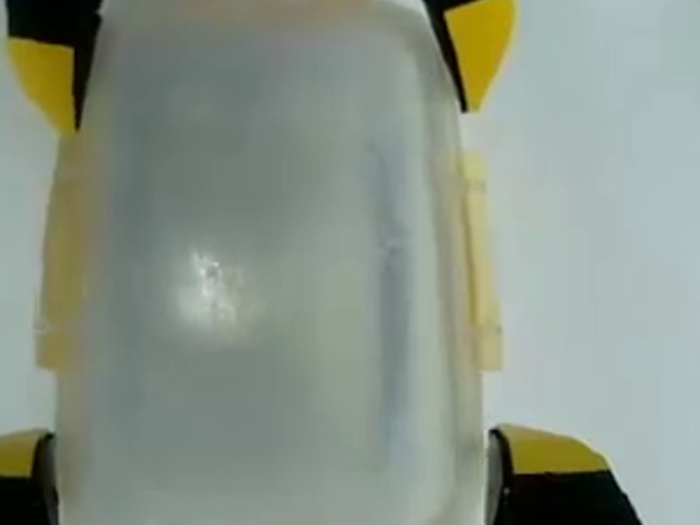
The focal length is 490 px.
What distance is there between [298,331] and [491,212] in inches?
4.92

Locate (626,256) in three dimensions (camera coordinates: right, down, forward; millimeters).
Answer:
(154, 1, 242)

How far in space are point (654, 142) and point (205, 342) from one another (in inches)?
11.49

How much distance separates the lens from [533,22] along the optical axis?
260mm

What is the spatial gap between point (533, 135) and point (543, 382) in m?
0.12

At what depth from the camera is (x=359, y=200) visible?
0.14 meters

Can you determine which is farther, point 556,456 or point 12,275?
point 12,275

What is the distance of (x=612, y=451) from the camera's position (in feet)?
0.72

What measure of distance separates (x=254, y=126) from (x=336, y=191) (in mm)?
31

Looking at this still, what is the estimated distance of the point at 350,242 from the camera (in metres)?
0.14

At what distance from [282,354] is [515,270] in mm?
130

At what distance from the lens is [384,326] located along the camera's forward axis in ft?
0.46

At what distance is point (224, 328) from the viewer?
0.13 metres

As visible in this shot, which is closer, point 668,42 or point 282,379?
point 282,379

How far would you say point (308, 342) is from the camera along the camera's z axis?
13.6cm

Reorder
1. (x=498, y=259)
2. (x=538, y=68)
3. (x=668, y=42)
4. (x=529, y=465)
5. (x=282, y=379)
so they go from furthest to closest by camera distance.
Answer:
(x=668, y=42) > (x=538, y=68) > (x=498, y=259) > (x=282, y=379) > (x=529, y=465)

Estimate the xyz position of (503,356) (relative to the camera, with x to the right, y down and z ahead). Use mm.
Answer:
(68, 42, 209)

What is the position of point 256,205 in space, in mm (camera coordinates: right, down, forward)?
(-27, -16, 139)

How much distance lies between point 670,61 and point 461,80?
12.07 inches

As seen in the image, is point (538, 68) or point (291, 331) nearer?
point (291, 331)

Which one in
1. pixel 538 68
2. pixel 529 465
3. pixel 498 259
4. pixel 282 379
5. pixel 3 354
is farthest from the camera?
pixel 538 68

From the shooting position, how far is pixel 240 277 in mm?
135

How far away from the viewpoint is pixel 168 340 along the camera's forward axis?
0.13 meters
